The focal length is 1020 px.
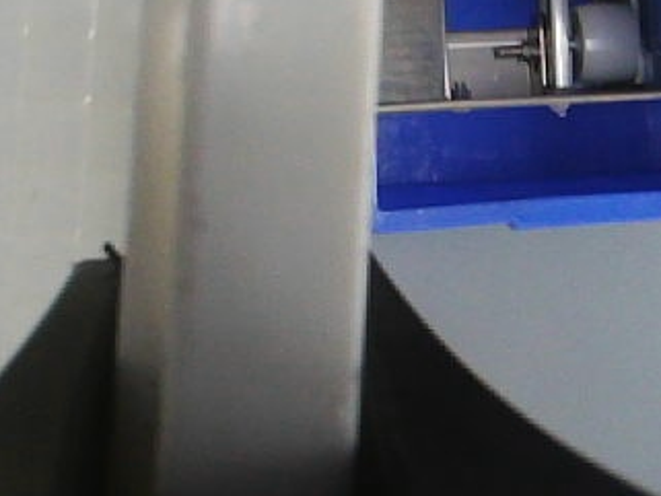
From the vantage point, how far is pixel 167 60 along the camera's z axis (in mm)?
79

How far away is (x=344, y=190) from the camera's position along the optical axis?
0.082 meters

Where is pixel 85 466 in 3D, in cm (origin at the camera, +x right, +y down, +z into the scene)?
(-1.9, 1.7, 8.3)

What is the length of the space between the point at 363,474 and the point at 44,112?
9.18 inches

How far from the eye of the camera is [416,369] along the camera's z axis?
90 mm

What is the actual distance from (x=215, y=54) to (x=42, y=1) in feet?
0.678

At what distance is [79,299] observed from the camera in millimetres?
107

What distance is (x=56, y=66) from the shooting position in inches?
11.32

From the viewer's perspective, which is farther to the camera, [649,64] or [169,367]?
[649,64]

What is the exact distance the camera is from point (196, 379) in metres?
0.083

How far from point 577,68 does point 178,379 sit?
1.003 ft

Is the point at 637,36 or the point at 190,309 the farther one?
the point at 637,36

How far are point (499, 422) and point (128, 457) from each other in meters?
0.031

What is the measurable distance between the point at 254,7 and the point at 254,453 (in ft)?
0.117

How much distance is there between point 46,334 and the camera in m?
0.100

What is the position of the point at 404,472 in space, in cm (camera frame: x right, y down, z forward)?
(0.5, 1.5, 7.2)

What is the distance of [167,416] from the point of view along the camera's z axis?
84 mm

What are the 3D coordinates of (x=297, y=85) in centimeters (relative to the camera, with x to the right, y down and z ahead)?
(-0.3, -1.3, 7.9)

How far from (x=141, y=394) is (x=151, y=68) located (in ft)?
0.089

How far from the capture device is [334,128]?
8.1 cm
